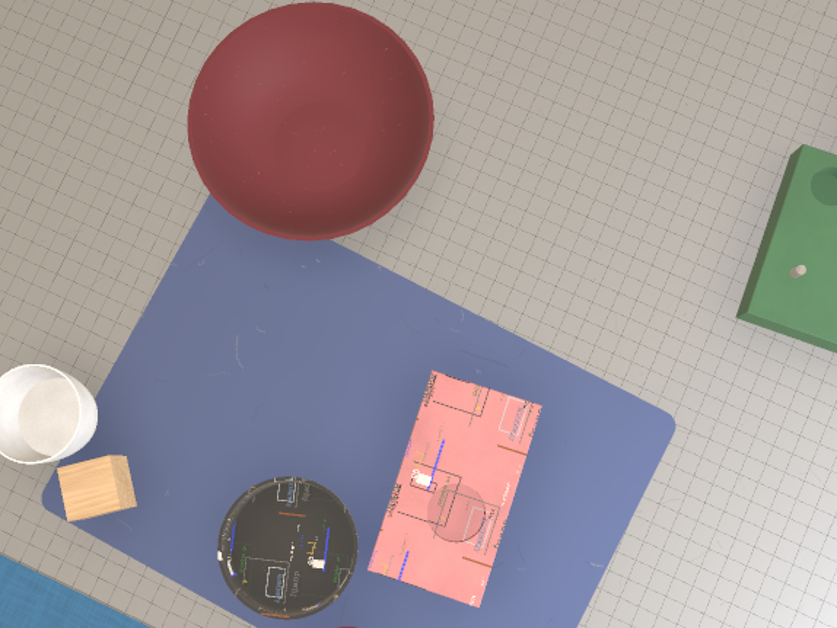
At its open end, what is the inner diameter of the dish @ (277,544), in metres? Approx. 0.08 m
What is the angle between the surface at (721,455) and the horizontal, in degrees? Approx. 0 degrees
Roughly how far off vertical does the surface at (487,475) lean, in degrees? Approx. 90 degrees
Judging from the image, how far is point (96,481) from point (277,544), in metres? Approx. 0.12 m
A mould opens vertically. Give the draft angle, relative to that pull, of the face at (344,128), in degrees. Approx. 90 degrees
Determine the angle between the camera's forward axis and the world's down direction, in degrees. Approx. 9 degrees
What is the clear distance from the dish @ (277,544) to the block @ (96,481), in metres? Approx. 0.06 m
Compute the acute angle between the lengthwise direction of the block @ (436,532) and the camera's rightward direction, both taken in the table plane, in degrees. Approx. 72 degrees
